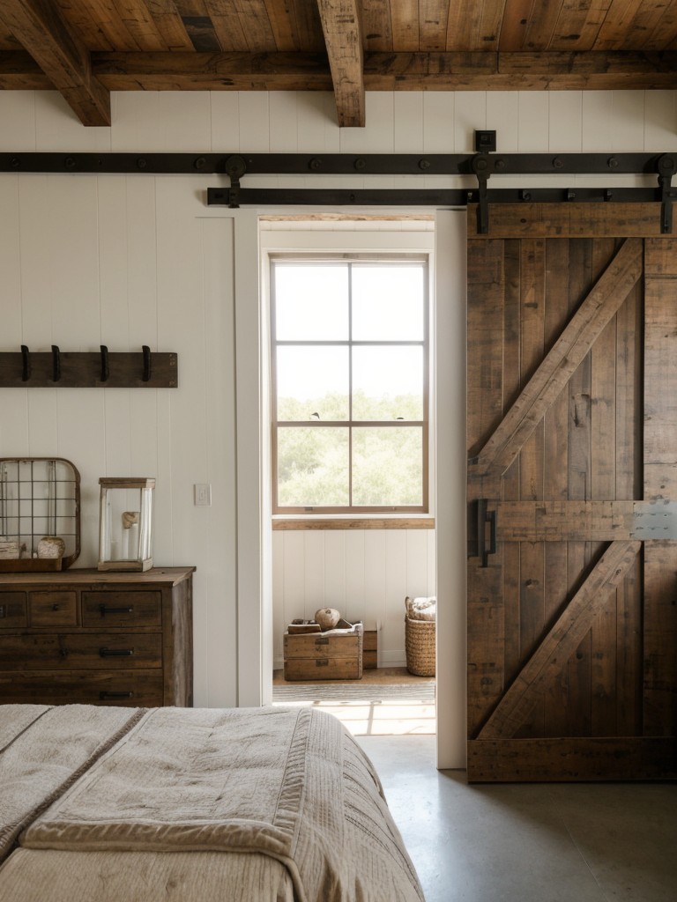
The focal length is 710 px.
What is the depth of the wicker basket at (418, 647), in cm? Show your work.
Endpoints: (420, 620), (420, 677)
Physical size ≈ 35.2 cm
Size in the image = 677 - 620 = 57 px
Depth = focal length * physical size / size in the image = 710 * 35.2 / 57 = 438.5 cm
